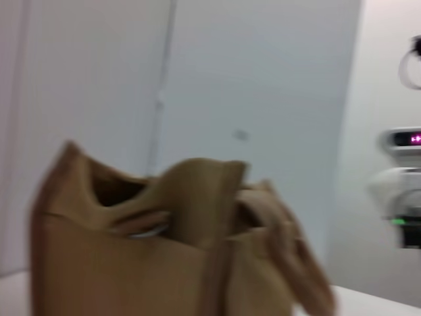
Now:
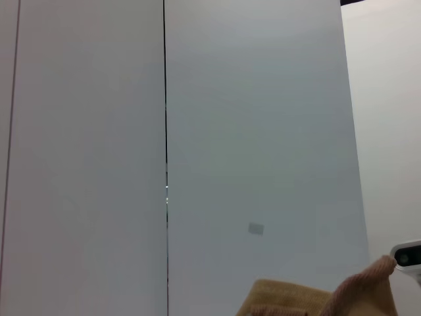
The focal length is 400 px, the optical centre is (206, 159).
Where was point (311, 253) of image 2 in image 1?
[284, 166]
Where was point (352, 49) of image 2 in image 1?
out of view
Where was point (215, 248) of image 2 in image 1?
[200, 144]
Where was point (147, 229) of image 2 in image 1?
[141, 114]
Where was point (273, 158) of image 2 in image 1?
[273, 73]
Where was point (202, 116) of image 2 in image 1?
[214, 14]
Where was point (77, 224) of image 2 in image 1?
[82, 95]
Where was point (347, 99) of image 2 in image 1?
[359, 31]
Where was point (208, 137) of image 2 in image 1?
[216, 37]
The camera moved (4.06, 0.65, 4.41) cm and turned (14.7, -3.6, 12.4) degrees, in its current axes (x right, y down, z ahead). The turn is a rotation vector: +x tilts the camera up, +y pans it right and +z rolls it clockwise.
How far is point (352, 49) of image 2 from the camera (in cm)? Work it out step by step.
Same point in image 1: out of view, so can't triangulate
Depth ≈ 227.3 cm
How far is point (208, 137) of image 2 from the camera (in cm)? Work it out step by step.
Same point in image 1: (216, 37)
Lens distortion: small
Corrected for the turn = (216, 37) rotated by (-14.7, 3.6, -12.4) degrees = (226, 140)
Disparity in x = 226 - 208 = 18 px
Pixels from centre = 226 - 206 = 20 px
Depth = (focal length × move right - pixels from centre × move ahead) / disparity = (400 × 4.06 - 20 × 4.41) / 18 = (1624 - 88.2) / 18 = 1535.8 / 18 = 85.3 cm
